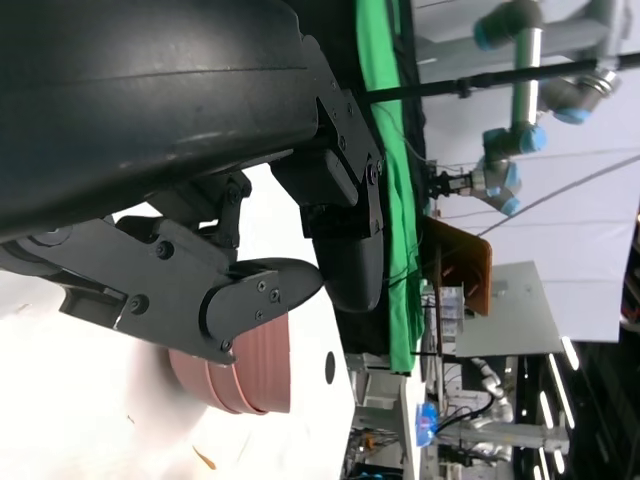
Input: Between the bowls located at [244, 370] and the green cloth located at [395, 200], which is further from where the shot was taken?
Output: The green cloth.
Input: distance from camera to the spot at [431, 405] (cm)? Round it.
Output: The depth is 162 centimeters.
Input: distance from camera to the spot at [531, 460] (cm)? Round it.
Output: Looks like 425 centimeters.
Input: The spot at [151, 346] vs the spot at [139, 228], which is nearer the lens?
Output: The spot at [139, 228] sits closer.
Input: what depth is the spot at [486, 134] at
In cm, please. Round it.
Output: Its depth is about 129 centimeters.
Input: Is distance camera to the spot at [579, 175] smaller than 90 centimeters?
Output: No
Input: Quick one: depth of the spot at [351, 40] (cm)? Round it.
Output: Roughly 81 centimeters from the viewpoint.
